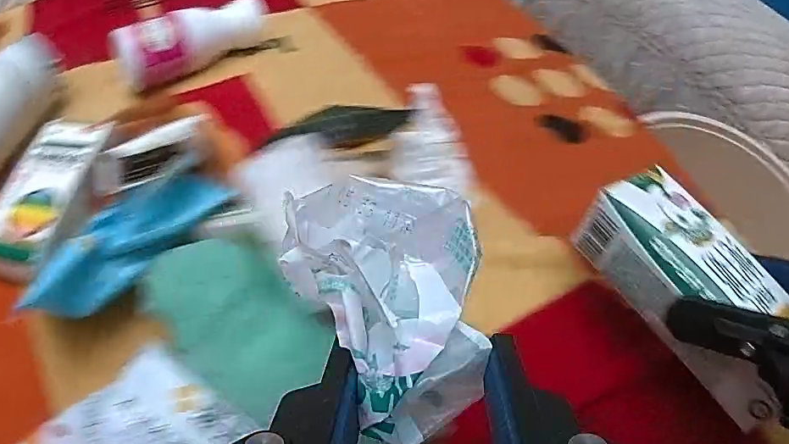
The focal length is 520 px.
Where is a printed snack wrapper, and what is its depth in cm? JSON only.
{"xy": [386, 254], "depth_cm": 12.6}
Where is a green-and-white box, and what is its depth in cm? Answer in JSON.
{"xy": [644, 235], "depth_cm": 19.3}
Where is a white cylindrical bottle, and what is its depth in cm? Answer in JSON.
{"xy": [155, 52], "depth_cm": 30.5}
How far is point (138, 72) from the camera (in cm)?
30.4
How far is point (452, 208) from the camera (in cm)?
13.6
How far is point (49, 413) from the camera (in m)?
0.184
